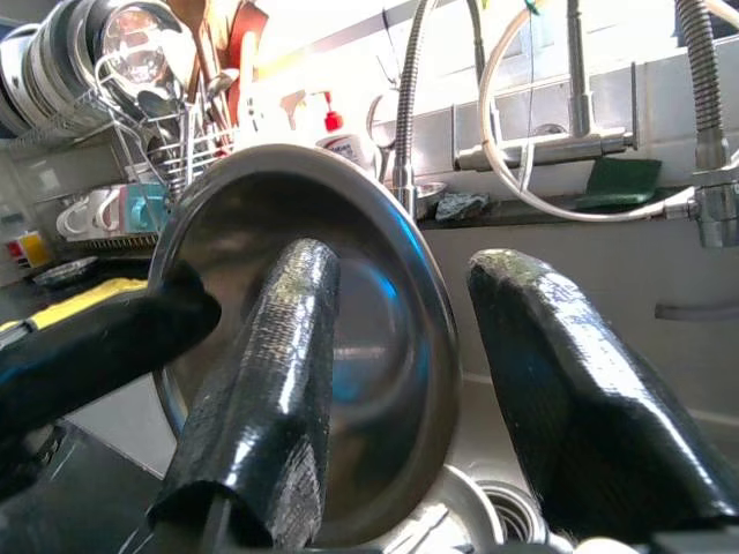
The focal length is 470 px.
Of the two, the spot at (144, 82) and the spot at (15, 118), the farther is the spot at (15, 118).
In the depth comparison of the spot at (184, 293) and the spot at (422, 240), the closer one is the spot at (422, 240).
Comparing the spot at (158, 266) with the spot at (259, 167), the nearer to the camera is the spot at (259, 167).
The spot at (103, 237) sits 0.82 m from the camera.
Between the spot at (15, 118) and the spot at (422, 240), the distance is 0.95 m.
The distance of the spot at (103, 237) from the spot at (259, 167) is about 0.81 m.
